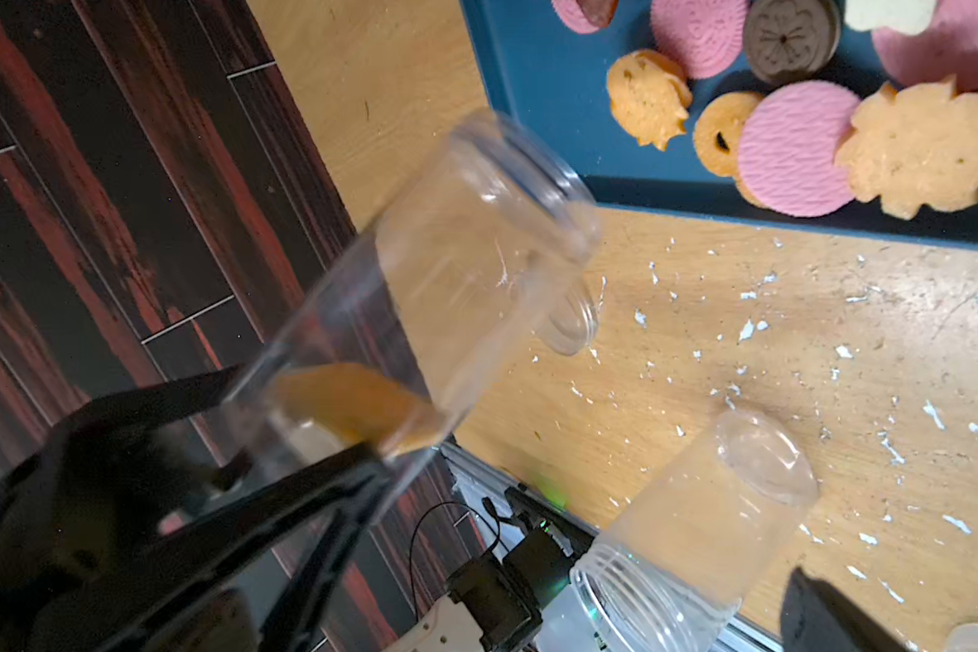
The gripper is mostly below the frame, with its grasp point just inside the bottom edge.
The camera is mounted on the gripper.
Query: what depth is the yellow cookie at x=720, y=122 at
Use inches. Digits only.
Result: 8.7
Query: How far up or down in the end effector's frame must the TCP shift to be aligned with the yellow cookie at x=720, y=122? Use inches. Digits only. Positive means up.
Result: 1.9
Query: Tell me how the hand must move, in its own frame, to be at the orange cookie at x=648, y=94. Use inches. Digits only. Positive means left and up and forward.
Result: [-2.2, 2.2, 7.1]
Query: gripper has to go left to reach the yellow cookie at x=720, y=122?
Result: no
